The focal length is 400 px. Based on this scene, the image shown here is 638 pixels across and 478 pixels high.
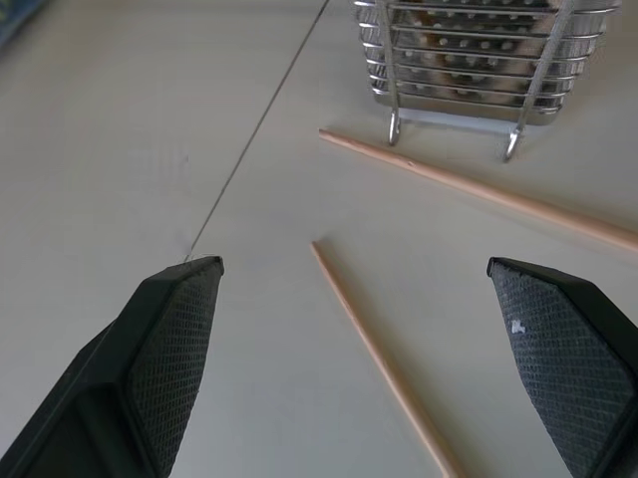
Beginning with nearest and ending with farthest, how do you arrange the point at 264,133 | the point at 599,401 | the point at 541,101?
the point at 599,401 < the point at 541,101 < the point at 264,133

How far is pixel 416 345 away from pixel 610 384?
0.371 feet

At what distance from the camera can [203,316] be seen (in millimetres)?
89

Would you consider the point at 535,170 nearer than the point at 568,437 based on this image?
No

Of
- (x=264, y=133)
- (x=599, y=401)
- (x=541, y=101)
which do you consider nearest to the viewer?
(x=599, y=401)

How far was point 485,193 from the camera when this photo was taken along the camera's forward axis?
0.587 ft

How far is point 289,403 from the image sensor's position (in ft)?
0.582

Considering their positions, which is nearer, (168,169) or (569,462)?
(569,462)

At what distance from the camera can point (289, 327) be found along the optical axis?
18.8 cm

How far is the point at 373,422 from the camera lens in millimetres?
167

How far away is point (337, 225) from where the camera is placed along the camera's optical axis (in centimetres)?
19.7

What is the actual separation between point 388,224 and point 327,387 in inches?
3.18

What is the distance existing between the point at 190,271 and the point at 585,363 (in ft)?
0.251

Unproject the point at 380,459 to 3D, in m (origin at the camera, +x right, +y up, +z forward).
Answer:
(0.026, -0.092, 0.163)

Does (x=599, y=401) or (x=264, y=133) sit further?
(x=264, y=133)

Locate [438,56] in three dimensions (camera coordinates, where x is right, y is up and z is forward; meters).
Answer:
(0.046, 0.071, 0.150)

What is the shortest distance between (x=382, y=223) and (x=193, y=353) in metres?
0.127

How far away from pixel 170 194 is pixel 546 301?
21.1 cm

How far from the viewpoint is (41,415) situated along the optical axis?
55 millimetres

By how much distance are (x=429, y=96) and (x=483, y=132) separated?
41 millimetres

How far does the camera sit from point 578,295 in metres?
0.071

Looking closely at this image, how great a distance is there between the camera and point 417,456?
0.521ft

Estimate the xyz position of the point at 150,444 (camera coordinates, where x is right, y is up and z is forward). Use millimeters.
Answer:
(-27, -33, 63)
